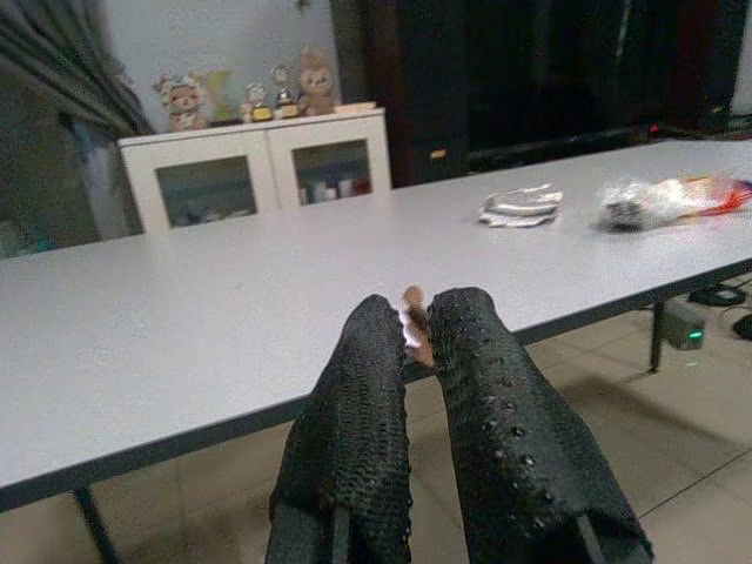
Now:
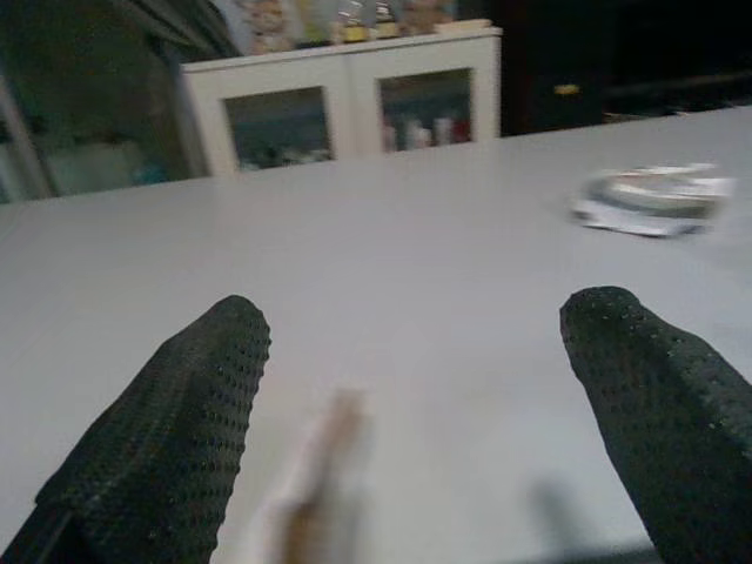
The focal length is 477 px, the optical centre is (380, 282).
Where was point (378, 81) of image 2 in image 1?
[292, 151]
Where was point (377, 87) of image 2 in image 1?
[292, 156]
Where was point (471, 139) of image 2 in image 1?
[372, 192]
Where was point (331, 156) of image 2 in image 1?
[256, 212]
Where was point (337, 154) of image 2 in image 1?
[260, 211]
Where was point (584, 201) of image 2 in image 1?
[484, 212]
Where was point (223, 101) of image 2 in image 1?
[157, 170]
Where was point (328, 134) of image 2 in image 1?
[250, 196]
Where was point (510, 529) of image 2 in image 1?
hidden
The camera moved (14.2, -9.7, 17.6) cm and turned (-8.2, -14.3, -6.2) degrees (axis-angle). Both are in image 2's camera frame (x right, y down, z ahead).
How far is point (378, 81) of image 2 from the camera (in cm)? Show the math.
Same point in image 1: (292, 151)
Lens distortion: small
Corrected for the turn = (292, 151) rotated by (8.2, 14.3, 6.2) degrees = (430, 73)
Shift in x = 430 - 378 = 52 px
Pixels from centre = 430 - 380 = 50 px
Depth = (focal length · move right - pixels from centre · move ahead) / shift = (477 · 14.2 - 50 · 17.6) / 52 = (6773.4 - 880) / 52 = 5893.4 / 52 = 113.3 cm
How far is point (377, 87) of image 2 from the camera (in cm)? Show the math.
Same point in image 1: (292, 156)
Lens distortion: small
Corrected for the turn = (292, 156) rotated by (8.2, 14.3, 6.2) degrees = (429, 79)
Shift in x = 429 - 377 = 52 px
Pixels from centre = 429 - 380 = 49 px
Depth = (focal length · move right - pixels from centre · move ahead) / shift = (477 · 14.2 - 49 · 17.6) / 52 = (6773.4 - 862.4) / 52 = 5911 / 52 = 113.7 cm
